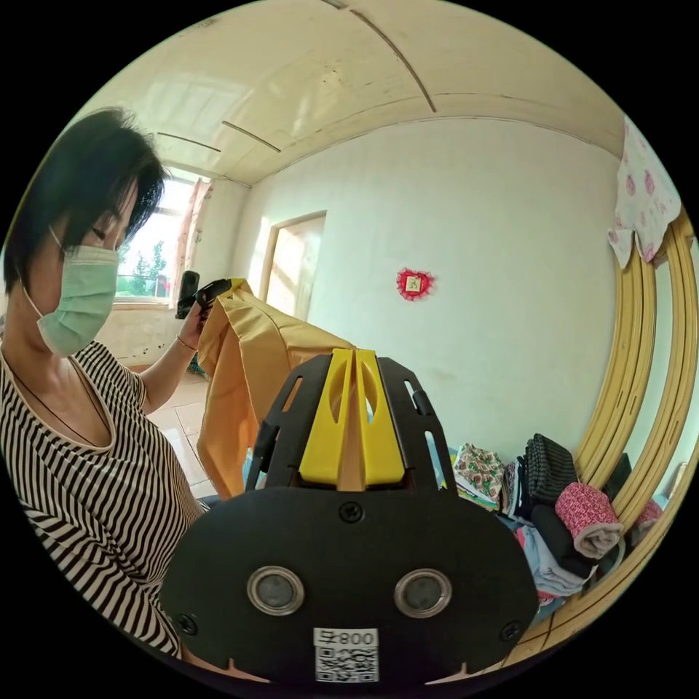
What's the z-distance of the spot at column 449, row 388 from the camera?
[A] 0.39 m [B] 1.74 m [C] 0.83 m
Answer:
[B] 1.74 m
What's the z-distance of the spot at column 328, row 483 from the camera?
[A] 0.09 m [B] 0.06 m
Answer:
[B] 0.06 m
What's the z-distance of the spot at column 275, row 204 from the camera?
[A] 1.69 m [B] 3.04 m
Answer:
[B] 3.04 m
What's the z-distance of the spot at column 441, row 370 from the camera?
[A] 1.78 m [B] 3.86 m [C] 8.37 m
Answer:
[A] 1.78 m
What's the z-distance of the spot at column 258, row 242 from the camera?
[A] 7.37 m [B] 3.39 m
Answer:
[B] 3.39 m
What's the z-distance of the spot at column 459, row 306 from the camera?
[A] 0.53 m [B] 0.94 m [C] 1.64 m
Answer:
[C] 1.64 m
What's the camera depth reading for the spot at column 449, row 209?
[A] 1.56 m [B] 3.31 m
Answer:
[A] 1.56 m
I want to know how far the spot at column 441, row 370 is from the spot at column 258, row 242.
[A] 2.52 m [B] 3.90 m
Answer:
[B] 3.90 m
